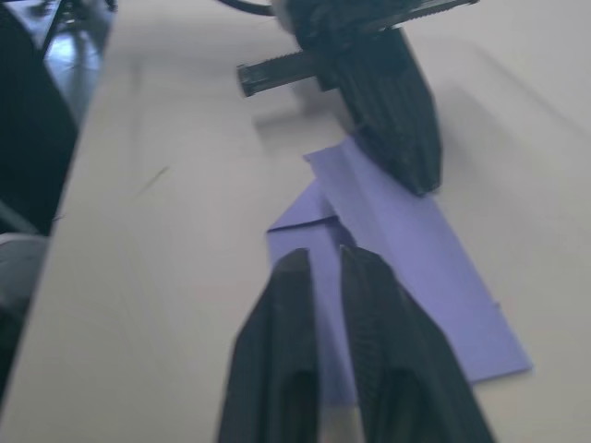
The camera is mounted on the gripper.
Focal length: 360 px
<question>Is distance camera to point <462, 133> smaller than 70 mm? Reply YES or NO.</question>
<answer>NO</answer>
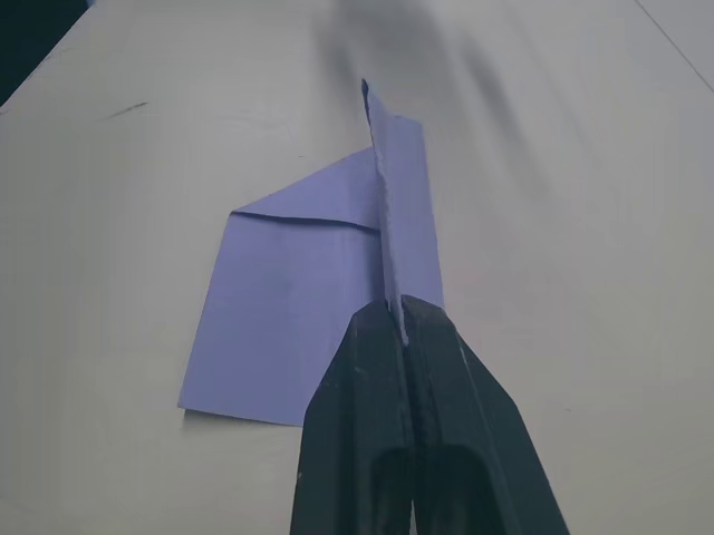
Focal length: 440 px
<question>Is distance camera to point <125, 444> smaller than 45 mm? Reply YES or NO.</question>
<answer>NO</answer>
